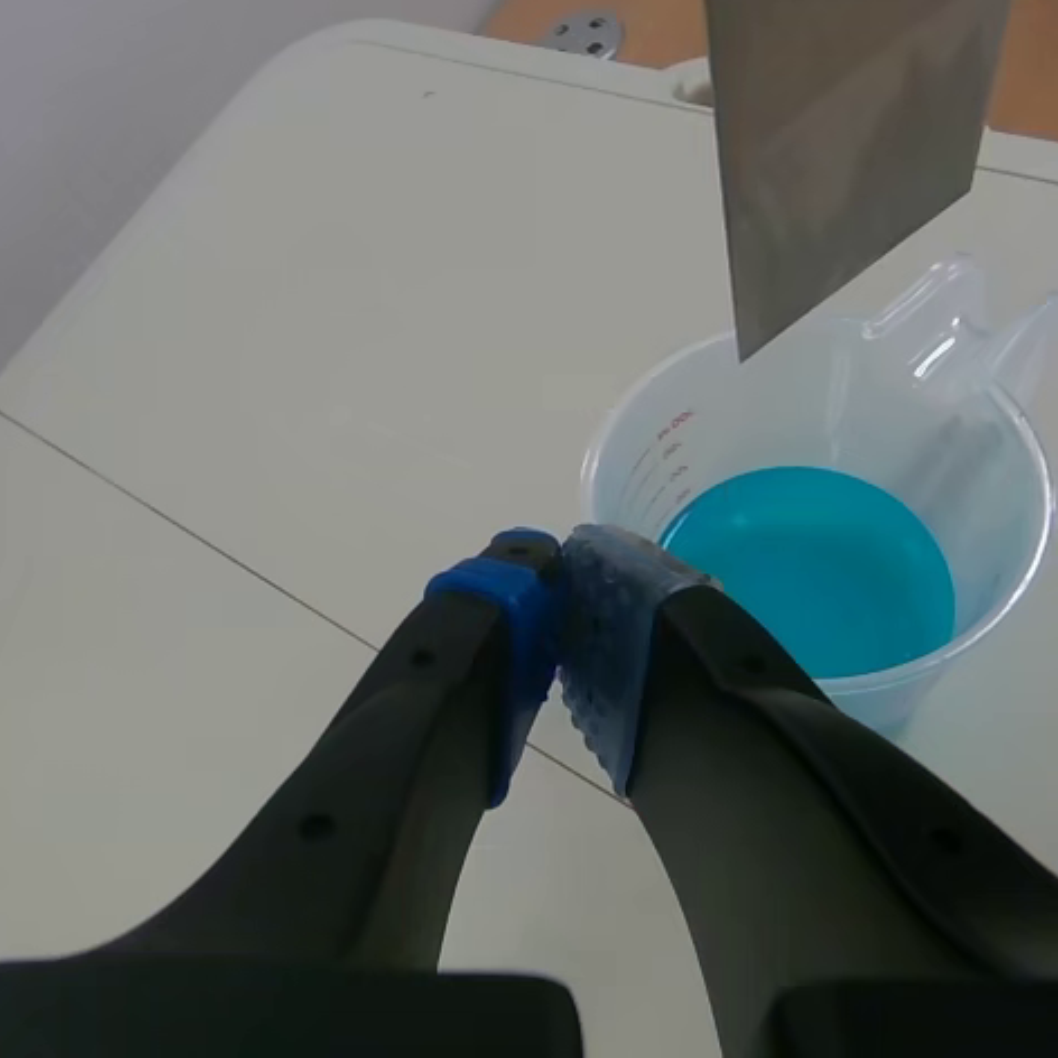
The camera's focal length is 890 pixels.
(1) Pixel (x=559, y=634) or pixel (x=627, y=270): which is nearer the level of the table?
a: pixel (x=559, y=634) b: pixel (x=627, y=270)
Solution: b
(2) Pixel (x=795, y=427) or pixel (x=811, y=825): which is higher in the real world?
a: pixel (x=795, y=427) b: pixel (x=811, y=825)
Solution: b
